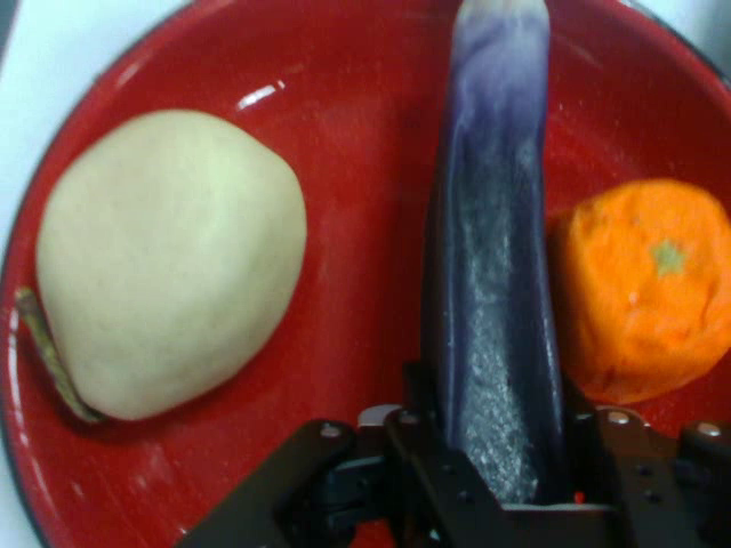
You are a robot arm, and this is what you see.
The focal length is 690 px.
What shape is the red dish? The red dish is round.
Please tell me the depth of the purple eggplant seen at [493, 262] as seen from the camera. 16.8 cm.
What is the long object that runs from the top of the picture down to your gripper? A purple eggplant
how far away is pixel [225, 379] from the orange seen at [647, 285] 12.6 cm.
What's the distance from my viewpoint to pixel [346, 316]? 24.0 cm.
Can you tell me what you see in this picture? I see a red dish holding a pale pear-shaped item with a brown stem, a long purple eggplant and an orange, carrot-like chunk, with my black gripper at the bottom.
